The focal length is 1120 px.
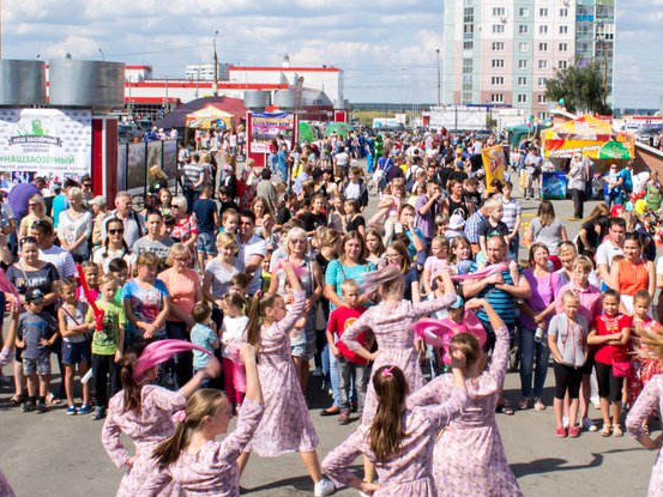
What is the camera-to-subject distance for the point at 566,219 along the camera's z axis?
25380 mm

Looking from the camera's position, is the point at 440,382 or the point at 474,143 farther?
the point at 474,143

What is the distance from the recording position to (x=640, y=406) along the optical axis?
20.4 ft

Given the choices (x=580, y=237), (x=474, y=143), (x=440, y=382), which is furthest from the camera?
(x=474, y=143)

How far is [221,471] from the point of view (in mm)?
5052

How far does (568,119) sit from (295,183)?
14414 mm

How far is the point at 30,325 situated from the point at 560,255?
4.75 metres

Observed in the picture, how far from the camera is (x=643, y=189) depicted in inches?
933

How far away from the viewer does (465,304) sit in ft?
27.4

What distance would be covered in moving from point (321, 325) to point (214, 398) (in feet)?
18.2

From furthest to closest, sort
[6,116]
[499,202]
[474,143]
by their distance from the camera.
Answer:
1. [474,143]
2. [6,116]
3. [499,202]

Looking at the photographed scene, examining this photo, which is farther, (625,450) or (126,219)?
(126,219)

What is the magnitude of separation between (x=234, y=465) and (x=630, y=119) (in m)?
58.7

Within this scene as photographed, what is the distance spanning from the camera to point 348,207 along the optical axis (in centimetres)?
1607

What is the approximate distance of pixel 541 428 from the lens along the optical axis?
9.64 m

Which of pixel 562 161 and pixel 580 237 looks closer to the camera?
pixel 580 237

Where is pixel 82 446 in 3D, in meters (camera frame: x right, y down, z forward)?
(-1.97, 1.57, 9.13)

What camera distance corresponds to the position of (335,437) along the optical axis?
9.34 metres

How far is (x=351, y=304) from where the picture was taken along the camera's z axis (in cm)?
958

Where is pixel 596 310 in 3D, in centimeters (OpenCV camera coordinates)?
(230, 54, 956)

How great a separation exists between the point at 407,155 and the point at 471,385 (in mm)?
31101

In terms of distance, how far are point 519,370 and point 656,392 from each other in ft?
17.0

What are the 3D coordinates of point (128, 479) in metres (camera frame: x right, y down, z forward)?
(-1.13, 1.30, 6.42)
